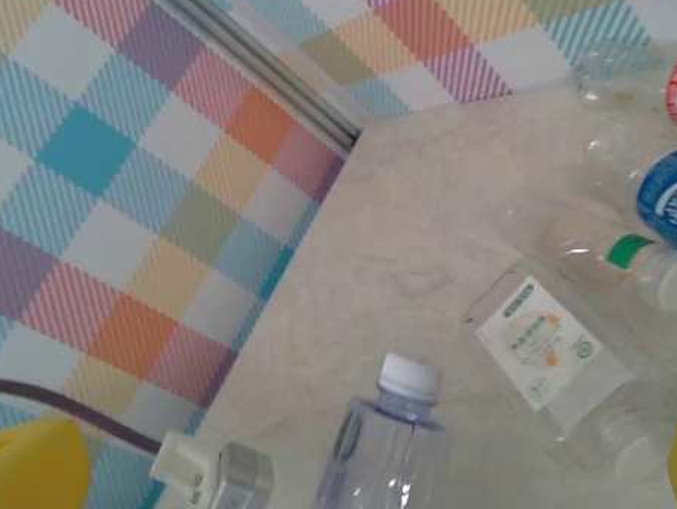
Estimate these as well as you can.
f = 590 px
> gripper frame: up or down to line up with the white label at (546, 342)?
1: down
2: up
1
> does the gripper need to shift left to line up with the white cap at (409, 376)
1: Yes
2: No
2
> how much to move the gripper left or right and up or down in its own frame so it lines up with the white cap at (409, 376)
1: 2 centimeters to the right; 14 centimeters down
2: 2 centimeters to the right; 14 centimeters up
1
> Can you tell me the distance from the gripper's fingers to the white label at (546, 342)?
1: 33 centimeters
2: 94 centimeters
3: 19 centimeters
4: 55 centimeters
1
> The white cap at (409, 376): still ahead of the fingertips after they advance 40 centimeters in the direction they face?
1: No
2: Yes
1
